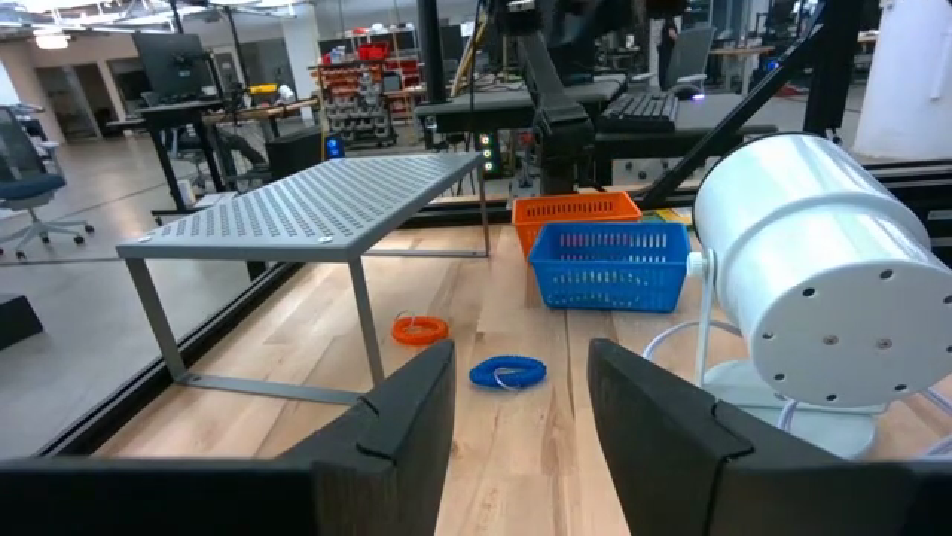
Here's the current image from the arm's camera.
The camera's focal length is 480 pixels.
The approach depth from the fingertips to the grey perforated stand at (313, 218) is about 289 millimeters.
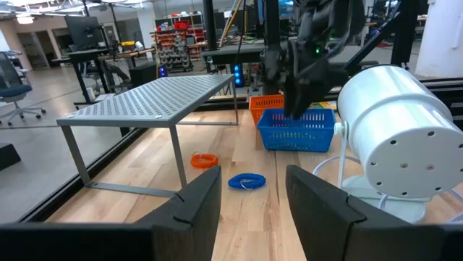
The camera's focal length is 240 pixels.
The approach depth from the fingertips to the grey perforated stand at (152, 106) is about 290 millimeters.
